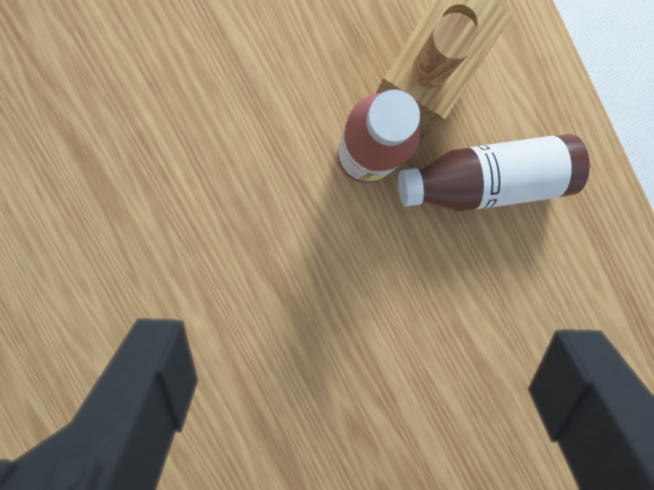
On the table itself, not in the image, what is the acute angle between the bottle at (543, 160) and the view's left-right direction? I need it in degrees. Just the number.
8
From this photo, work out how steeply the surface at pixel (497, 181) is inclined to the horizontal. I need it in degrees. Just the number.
16
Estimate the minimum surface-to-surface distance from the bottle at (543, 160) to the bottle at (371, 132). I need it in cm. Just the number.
0.5
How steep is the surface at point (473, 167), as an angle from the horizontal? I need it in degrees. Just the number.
16
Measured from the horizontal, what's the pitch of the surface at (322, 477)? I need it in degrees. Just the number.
0
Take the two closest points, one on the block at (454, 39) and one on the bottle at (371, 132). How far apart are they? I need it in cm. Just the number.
0.7
